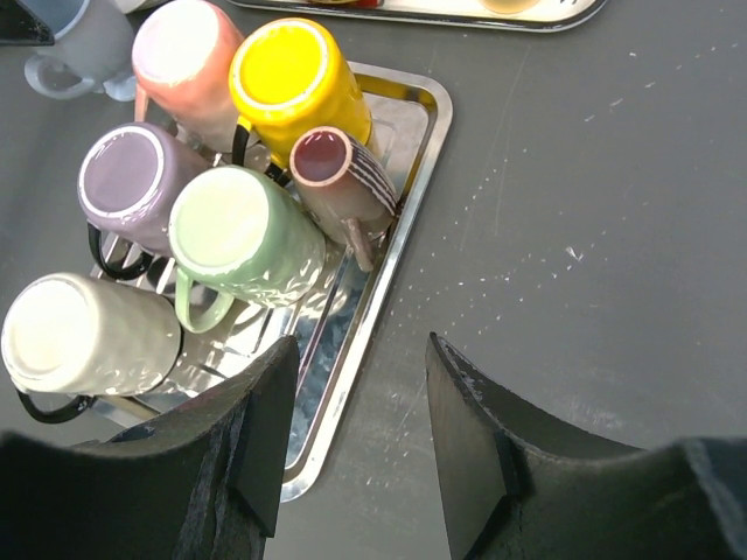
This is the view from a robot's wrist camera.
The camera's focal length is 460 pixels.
[request] Suppose the image were accidentally flipped top-to-bottom. On which side of centre would the handle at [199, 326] then be, left or right?
[reply] Left
[request] If the handle were nudged toward the picture's centre line, which way would it travel, left or right?
[reply] Right
[request] If you guide a person sharing the camera's view toward the mug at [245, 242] by clock directions, with 12 straight ahead, is it closer to 3 o'clock or 9 o'clock?
[reply] 9 o'clock
